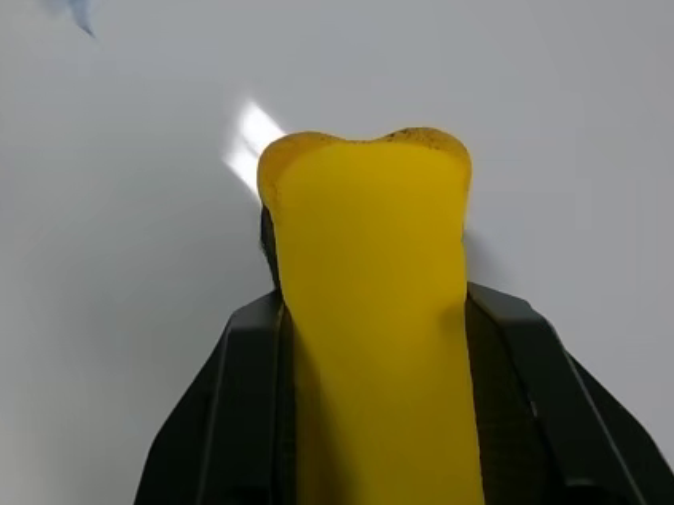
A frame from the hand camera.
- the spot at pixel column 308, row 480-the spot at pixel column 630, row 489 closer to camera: the spot at pixel column 630, row 489
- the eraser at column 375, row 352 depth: 9.3 centimeters
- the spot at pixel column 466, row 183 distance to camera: 10.6 centimeters
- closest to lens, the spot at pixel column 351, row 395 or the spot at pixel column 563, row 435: the spot at pixel column 563, row 435
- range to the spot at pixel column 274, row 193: 10.1 centimeters
